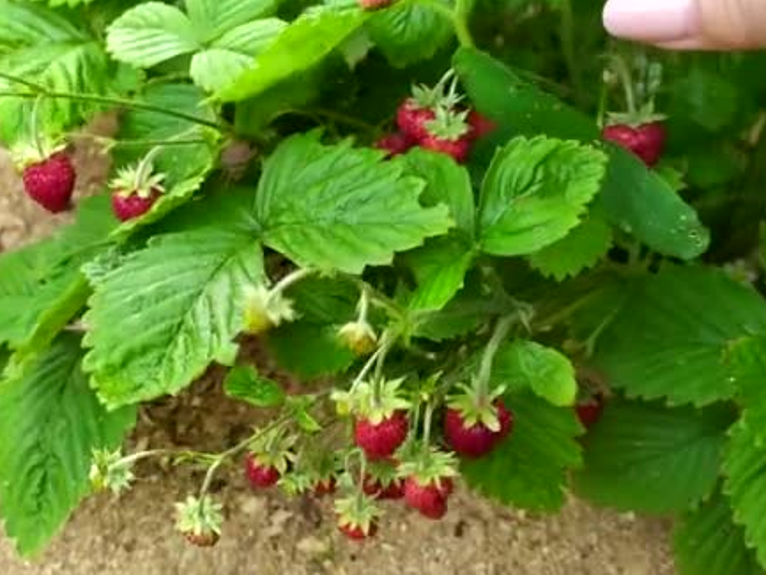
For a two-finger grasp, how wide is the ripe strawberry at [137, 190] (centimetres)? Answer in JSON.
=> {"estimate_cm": 1.0}
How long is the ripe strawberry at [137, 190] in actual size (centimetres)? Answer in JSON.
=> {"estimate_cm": 1.6}
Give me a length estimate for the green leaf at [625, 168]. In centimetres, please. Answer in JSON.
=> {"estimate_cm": 6.2}
